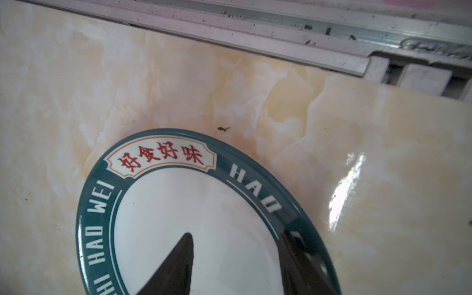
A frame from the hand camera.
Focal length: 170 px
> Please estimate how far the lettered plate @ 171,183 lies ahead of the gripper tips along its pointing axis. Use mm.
~43 mm
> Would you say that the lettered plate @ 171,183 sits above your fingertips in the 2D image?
yes
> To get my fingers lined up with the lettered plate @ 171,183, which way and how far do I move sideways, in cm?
left by 5.1 cm
